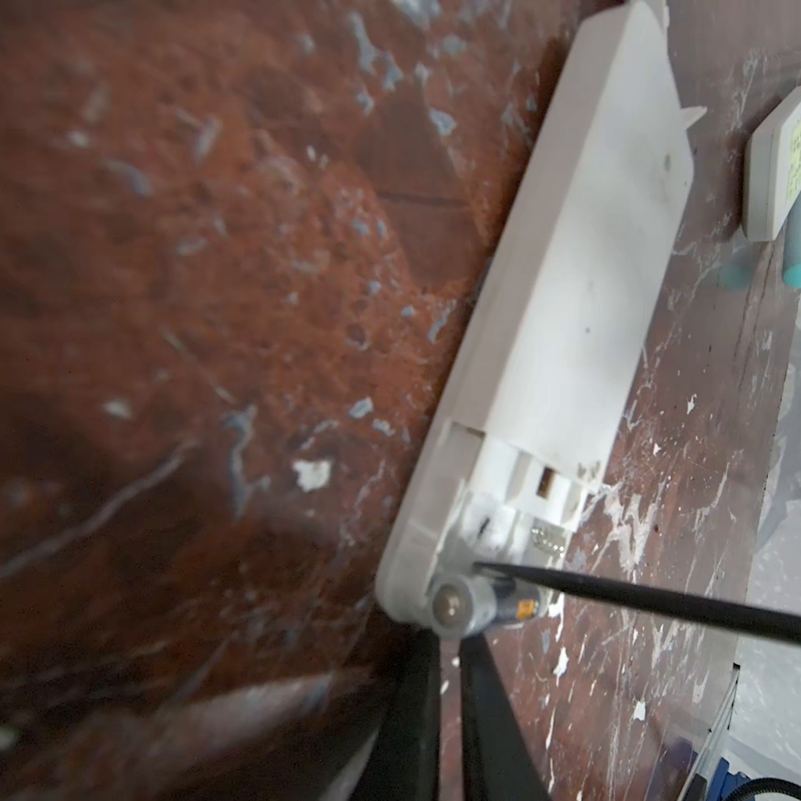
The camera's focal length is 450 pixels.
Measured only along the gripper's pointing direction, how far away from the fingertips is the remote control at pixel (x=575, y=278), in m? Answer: ~0.029 meters
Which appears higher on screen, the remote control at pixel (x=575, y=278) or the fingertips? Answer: the remote control at pixel (x=575, y=278)
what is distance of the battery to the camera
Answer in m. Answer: ~0.078 meters
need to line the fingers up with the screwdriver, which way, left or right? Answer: right
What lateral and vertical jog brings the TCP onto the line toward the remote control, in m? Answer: right by 0.026 meters; up by 0.067 meters
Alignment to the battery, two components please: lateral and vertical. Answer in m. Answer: right by 0.005 meters; up by 0.024 meters
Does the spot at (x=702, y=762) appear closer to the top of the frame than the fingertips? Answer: no
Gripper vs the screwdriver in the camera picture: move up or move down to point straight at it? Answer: up
